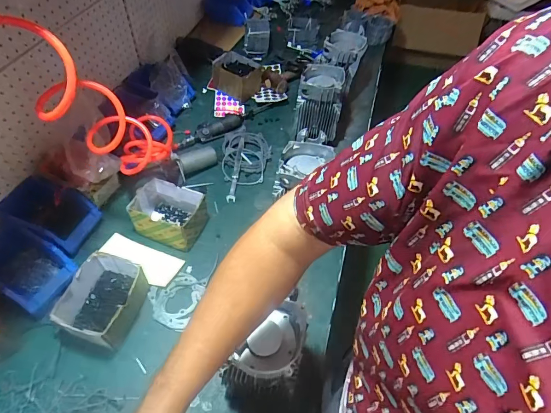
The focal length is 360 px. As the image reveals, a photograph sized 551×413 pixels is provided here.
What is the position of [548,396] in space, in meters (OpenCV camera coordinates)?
(0.126, 0.088, 0.173)

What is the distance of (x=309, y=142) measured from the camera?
2.572 ft

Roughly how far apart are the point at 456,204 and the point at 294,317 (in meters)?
0.408

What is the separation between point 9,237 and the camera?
0.783 meters

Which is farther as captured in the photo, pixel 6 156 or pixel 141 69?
pixel 141 69

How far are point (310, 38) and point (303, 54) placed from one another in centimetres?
8.6

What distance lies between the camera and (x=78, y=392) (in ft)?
2.140

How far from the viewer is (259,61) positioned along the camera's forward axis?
127.5 centimetres

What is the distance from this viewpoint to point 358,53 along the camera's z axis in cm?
107.2

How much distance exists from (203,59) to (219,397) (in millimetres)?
1105

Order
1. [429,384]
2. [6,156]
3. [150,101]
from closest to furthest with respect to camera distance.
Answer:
[429,384], [6,156], [150,101]

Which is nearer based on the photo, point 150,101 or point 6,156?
point 6,156

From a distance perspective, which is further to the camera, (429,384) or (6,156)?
(6,156)

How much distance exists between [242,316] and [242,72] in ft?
3.080

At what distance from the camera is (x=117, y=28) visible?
0.935m

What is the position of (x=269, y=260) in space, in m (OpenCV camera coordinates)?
(-0.006, 0.055, 0.375)

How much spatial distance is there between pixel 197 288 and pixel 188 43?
2.896ft

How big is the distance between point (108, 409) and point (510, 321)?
0.678 meters

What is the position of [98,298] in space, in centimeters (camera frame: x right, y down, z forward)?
(-35.9, 18.6, 73.3)

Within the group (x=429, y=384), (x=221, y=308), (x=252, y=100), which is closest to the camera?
(x=429, y=384)

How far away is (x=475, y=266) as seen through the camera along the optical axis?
0.699 feet

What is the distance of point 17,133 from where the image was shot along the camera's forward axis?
29.45 inches

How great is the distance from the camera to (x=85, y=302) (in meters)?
0.721
